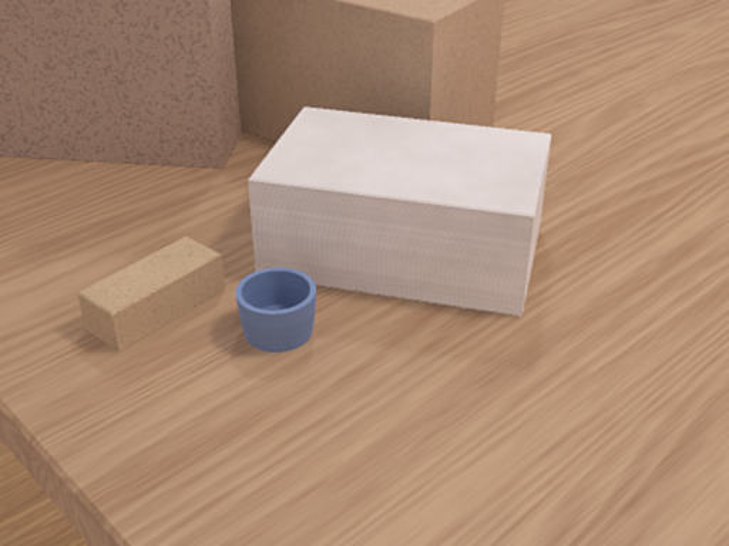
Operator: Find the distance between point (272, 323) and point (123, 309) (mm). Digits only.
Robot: 62
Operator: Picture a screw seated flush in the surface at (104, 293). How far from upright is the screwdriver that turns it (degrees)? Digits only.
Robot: 0
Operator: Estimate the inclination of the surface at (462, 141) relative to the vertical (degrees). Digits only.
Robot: 90
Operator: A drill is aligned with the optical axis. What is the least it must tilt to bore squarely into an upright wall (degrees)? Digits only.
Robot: 34
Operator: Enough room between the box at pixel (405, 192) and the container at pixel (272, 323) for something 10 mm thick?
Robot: yes
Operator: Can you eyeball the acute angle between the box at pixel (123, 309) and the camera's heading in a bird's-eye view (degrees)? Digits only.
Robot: 40
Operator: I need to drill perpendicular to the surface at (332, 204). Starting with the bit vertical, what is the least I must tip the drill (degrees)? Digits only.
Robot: 90
